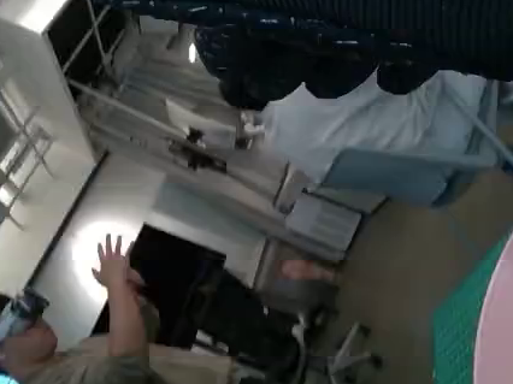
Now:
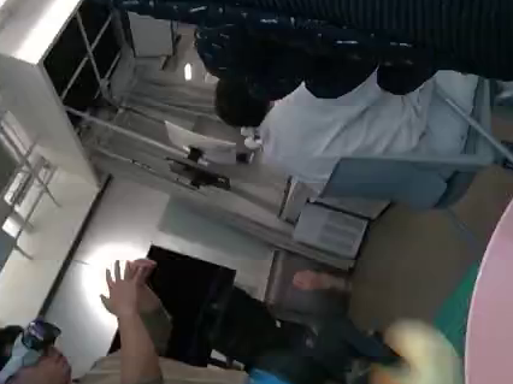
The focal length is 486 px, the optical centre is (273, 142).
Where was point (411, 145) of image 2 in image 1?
[415, 141]
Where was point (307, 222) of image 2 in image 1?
[301, 211]
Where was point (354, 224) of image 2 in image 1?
[348, 217]
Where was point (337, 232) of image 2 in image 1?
[330, 224]
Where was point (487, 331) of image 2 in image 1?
[497, 333]
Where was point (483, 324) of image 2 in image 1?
[494, 326]
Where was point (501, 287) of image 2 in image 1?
out of view
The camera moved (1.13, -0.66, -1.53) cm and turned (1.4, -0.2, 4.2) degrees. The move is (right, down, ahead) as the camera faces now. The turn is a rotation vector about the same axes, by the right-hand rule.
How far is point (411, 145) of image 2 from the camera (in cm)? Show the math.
In image 1: (415, 141)
Lens distortion: small
Without the rotation = (415, 141) rotated by (-1.4, 0.2, -4.2) degrees = (417, 142)
Disparity in x = 417 - 411 = 6 px, too small to triangulate
Depth by eye: about 134.0 cm
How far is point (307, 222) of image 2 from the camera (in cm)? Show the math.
In image 1: (301, 211)
Lens distortion: small
Without the rotation = (301, 211) rotated by (-1.4, 0.2, -4.2) degrees = (308, 221)
Disparity in x = 308 - 307 = 1 px, too small to triangulate
Depth by eye: about 404.8 cm
